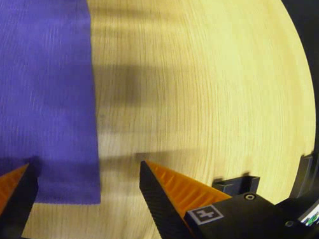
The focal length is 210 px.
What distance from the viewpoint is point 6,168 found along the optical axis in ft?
0.382

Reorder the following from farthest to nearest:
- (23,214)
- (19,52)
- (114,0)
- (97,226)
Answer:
(114,0)
(97,226)
(19,52)
(23,214)

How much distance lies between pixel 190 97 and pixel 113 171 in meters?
0.096

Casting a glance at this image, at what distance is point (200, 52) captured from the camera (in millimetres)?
194

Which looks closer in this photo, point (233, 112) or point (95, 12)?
point (95, 12)

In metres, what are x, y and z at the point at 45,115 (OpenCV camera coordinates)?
(-0.081, -0.001, 0.131)

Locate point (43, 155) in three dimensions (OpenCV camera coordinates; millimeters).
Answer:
(-80, 32, 128)

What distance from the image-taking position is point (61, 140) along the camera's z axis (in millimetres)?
134

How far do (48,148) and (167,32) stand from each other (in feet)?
0.518

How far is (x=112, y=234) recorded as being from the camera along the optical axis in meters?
0.149

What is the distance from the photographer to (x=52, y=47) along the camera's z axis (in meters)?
0.136

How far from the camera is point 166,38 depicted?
181mm

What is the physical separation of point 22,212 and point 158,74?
0.157m

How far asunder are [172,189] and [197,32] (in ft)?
0.557

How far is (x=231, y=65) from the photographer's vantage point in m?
0.208

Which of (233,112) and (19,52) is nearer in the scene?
(19,52)

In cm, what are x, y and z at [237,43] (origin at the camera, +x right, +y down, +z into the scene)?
(10.2, -9.2, 21.9)

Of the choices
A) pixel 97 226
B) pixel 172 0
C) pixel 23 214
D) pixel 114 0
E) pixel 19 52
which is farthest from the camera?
pixel 172 0

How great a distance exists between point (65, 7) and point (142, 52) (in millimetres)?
85

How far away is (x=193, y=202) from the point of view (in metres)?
0.107

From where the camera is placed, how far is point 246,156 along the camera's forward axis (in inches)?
8.00

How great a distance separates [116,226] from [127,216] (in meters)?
0.014

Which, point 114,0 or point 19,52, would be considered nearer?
point 19,52
